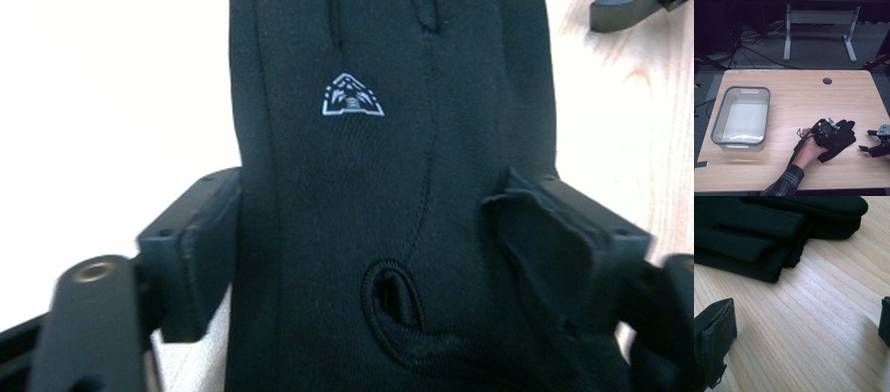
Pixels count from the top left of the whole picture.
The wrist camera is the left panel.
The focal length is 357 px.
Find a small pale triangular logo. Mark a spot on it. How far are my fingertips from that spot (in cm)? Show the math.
Where the fingertips would meet: pixel (379, 202), depth ≈ 11.2 cm
Small pale triangular logo: pixel (352, 95), depth ≈ 10.0 cm
Forward = object depth - fingertip depth = 10.0 - 11.2 = -1.2 cm
Right of the fingertips ≈ -0.8 cm
Down from the fingertips ≈ -3.0 cm
Total distance = √(forward² + right² + down²) = √((-1.2)² + (-0.8)² + (-3.0)²) = 3.3 cm
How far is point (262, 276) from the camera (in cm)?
8.6
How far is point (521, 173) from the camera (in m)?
0.096
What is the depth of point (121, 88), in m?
0.116
